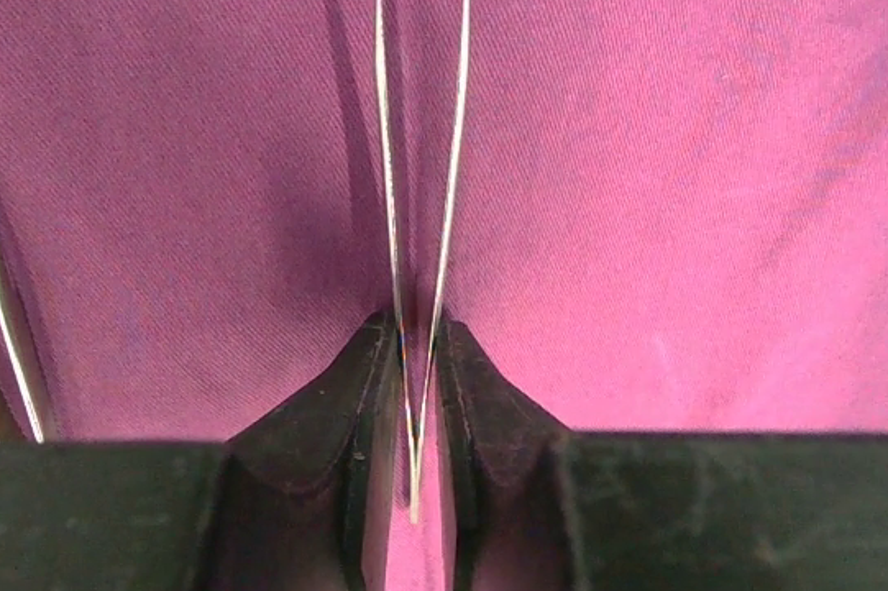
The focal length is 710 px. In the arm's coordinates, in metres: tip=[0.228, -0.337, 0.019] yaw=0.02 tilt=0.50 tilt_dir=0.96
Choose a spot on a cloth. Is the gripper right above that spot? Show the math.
Cloth: at (790, 222)
Where the gripper would land: (410, 334)
Offset right in the picture ~ 0.092 m
Offset up in the picture ~ 0.014 m
Picture right, in the arm's axes = (cos(yaw), sin(yaw)) = (cos(0.02), sin(0.02)) = (1.000, 0.020)
Picture up, in the arm's axes = (-sin(yaw), cos(yaw)) = (-0.020, 1.000)
Move = offset right * picture right + offset up * picture up = 0.092 * (1.000, 0.020) + 0.014 * (-0.020, 1.000) = (0.092, 0.016) m
Goal = tip + move = (0.228, -0.337) + (0.092, 0.016) = (0.320, -0.321) m
Length of the move = sqrt(0.092**2 + 0.016**2) = 0.093 m
Lined up (within 0.02 m)? 0.093 >= 0.02, so no
